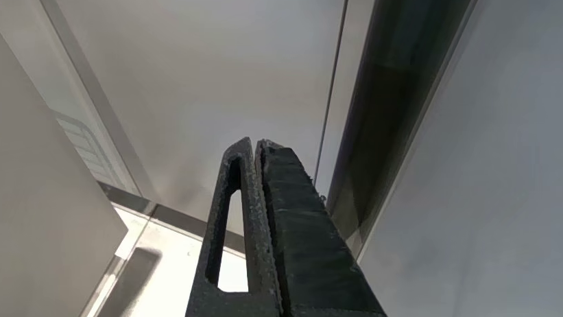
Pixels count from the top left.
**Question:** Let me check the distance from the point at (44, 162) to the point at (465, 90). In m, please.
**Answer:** 0.45

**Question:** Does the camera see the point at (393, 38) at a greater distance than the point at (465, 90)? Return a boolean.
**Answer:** True

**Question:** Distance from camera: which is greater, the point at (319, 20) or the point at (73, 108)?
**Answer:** point at (73, 108)

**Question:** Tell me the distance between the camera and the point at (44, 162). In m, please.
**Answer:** 0.49

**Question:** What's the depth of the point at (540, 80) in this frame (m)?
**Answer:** 0.23

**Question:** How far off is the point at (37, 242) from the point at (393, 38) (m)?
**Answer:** 0.48

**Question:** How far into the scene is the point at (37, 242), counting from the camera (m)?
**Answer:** 0.52

